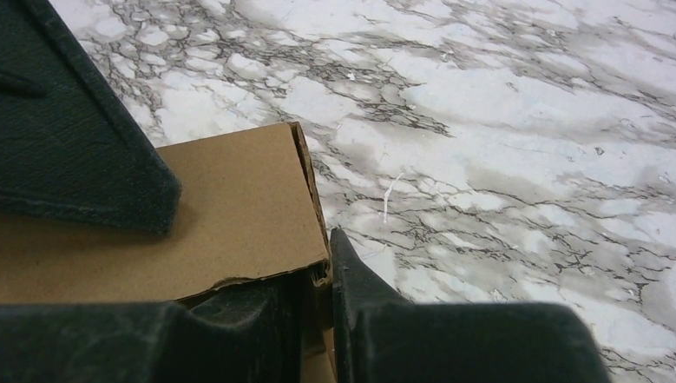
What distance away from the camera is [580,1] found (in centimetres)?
39.0

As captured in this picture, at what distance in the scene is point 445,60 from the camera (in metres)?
0.316

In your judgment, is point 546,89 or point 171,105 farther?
point 546,89

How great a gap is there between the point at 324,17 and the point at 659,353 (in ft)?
1.093

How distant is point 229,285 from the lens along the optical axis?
8.6 cm

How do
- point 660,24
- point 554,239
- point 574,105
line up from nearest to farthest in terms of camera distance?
point 554,239
point 574,105
point 660,24

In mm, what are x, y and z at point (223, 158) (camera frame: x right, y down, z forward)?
(-32, -9, 106)

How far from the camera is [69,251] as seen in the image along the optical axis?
8.9 centimetres

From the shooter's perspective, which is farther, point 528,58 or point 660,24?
point 660,24

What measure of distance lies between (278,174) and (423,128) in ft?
0.605

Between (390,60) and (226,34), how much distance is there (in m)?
0.143

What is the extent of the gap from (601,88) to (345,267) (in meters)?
0.311

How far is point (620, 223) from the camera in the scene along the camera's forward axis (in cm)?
22.6

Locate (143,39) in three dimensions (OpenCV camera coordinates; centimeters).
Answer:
(-16.4, -12.8, 31.3)

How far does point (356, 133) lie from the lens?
260mm

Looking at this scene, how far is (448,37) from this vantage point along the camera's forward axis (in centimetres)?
33.7

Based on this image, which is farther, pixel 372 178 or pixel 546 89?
pixel 546 89

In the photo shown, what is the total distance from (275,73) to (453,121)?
0.460ft

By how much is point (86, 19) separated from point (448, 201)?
34.4 cm

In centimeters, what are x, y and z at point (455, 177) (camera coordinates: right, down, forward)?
(7.4, -0.9, 24.1)

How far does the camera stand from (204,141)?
0.110 meters

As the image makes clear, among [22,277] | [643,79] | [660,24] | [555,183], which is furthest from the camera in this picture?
[660,24]

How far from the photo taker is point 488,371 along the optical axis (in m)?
0.030
